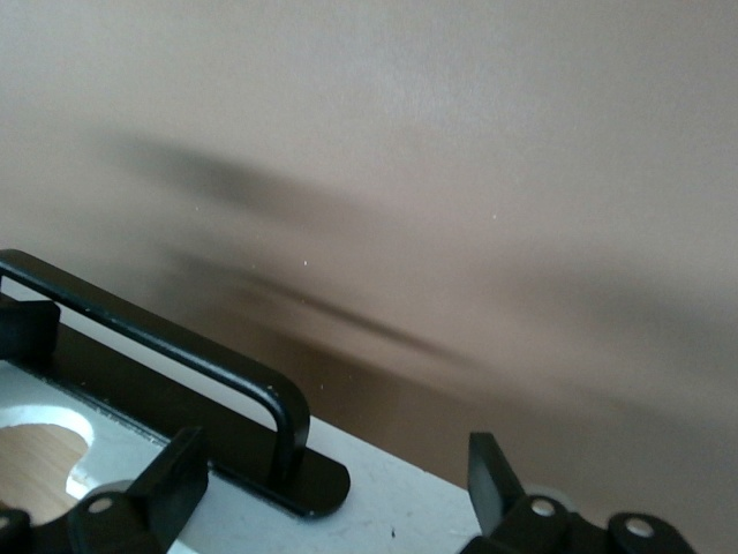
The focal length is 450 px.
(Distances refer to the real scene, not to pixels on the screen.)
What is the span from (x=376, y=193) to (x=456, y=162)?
0.052 metres

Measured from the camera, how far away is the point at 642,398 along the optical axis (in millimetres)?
252

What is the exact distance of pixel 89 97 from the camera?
1.112 ft

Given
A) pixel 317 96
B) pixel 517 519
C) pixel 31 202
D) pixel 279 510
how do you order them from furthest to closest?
1. pixel 31 202
2. pixel 317 96
3. pixel 279 510
4. pixel 517 519

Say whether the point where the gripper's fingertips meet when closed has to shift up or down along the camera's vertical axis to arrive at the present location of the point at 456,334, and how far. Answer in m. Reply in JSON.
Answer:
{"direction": "up", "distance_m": 0.025}

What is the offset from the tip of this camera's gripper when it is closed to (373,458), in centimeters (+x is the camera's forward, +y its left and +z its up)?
(0.8, -1.1, -1.0)

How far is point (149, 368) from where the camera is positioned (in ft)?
0.580

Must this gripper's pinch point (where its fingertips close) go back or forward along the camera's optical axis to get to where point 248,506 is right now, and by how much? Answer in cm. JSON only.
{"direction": "back", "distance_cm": 2.0}

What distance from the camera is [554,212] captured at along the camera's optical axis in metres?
0.247

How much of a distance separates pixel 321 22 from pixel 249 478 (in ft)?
0.823

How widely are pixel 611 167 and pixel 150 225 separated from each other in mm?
319

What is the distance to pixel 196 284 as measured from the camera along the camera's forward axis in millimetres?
342

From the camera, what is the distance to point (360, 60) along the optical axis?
264 mm

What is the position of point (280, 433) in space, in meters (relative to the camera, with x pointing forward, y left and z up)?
(0.142, 0.029, -0.049)

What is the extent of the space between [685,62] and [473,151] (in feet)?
0.350

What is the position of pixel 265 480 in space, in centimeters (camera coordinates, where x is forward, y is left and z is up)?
(14.7, 3.5, -6.7)

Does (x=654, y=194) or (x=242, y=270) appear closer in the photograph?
(x=654, y=194)

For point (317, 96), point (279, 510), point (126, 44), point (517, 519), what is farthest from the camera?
point (126, 44)

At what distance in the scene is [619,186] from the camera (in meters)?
0.233

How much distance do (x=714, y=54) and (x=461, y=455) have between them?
26.1 centimetres

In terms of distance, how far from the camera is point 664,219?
0.230 m

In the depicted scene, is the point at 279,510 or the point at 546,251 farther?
the point at 546,251

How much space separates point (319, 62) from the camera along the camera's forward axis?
27.2 centimetres

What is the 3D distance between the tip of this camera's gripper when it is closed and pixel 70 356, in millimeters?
113

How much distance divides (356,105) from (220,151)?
10.5 cm

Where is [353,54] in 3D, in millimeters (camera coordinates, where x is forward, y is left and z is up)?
(264, 11, 133)
